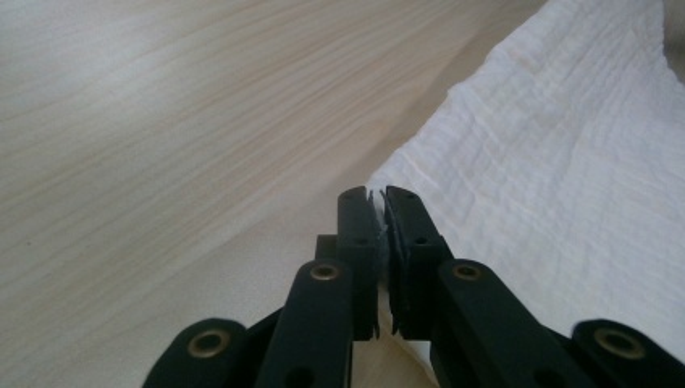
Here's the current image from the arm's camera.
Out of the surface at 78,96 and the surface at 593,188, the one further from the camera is the surface at 593,188.
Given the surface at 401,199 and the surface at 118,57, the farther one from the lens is the surface at 118,57.
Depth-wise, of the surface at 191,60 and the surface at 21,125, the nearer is the surface at 21,125.
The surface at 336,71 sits 196 millimetres from the camera.
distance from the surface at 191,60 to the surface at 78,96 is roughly 53 millimetres
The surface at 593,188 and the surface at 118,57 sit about 248 millimetres from each other.
